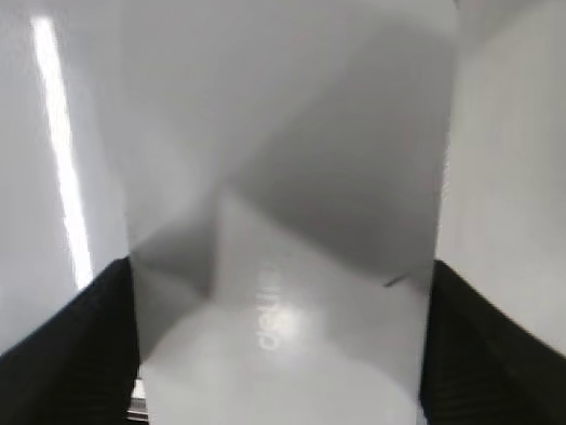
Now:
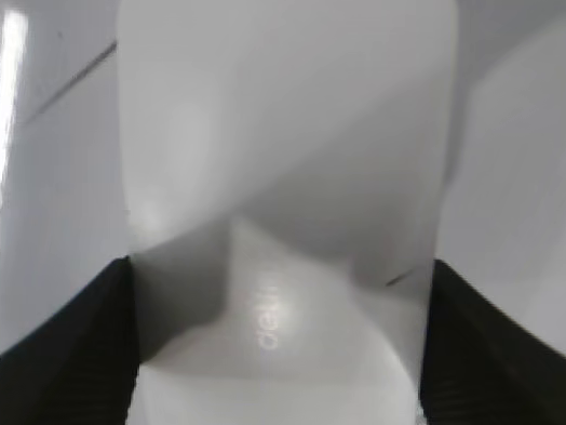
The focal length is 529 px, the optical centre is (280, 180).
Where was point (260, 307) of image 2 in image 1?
moved
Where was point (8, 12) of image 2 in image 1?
out of view
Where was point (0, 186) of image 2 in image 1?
out of view
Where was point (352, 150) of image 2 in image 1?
out of view
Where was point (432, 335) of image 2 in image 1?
on the gripper
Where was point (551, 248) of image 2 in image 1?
out of view
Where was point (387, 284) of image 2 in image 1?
moved
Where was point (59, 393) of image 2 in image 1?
on the gripper
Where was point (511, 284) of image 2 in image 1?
out of view
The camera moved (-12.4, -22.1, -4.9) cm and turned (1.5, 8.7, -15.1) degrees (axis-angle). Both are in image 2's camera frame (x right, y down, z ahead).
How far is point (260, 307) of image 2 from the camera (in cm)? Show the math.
In image 1: it moved, so can't triangulate
Estimated depth ≈ 10.3 cm
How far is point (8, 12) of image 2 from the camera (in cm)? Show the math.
In image 1: out of view, so can't triangulate
Estimated depth ≈ 18.4 cm
